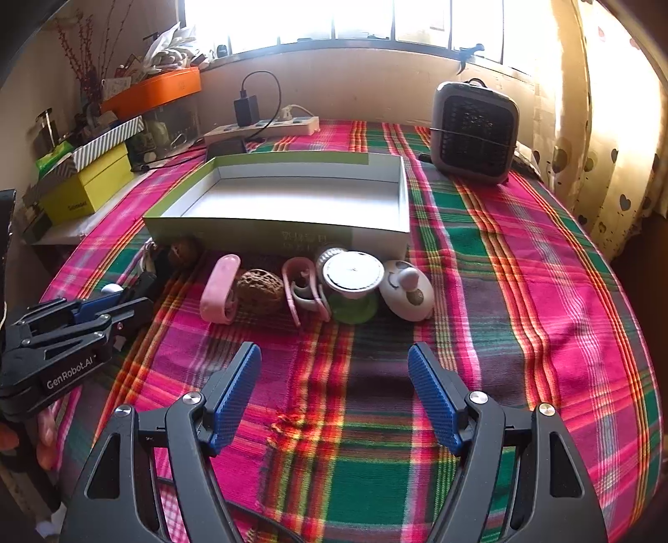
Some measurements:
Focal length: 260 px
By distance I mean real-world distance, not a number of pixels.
The estimated distance from the spot at x=247, y=273 to the spot at x=296, y=65 is 605 millimeters.
The difference in camera distance, the spot at x=296, y=65 minus the spot at x=525, y=233, is 245 millimeters.
Taking depth into account, the spot at x=229, y=163 and the spot at x=525, y=233 are 369 millimeters apart.
Comparing how far the spot at x=114, y=226 and the spot at x=422, y=234 are from the camera, the nearer is the spot at x=422, y=234.
